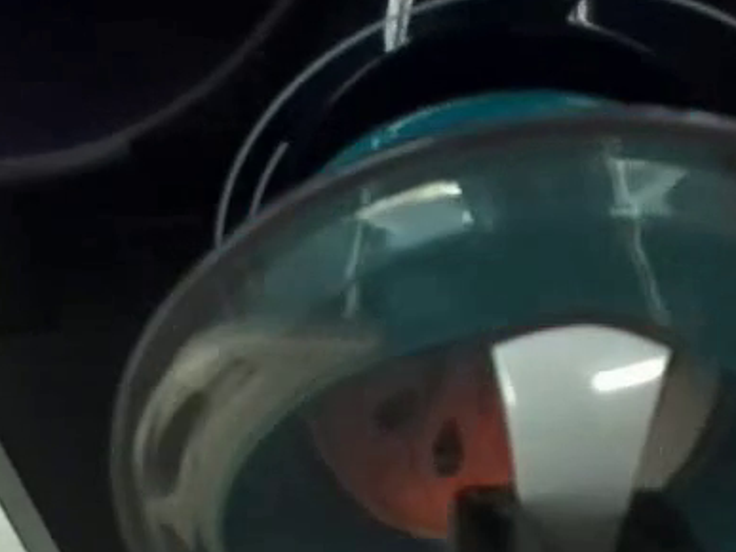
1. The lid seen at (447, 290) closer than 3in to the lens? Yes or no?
no
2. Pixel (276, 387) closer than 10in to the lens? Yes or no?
yes
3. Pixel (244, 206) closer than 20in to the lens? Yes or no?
yes
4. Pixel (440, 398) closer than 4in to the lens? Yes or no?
no
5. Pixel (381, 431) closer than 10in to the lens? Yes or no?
yes
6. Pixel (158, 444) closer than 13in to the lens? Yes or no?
yes
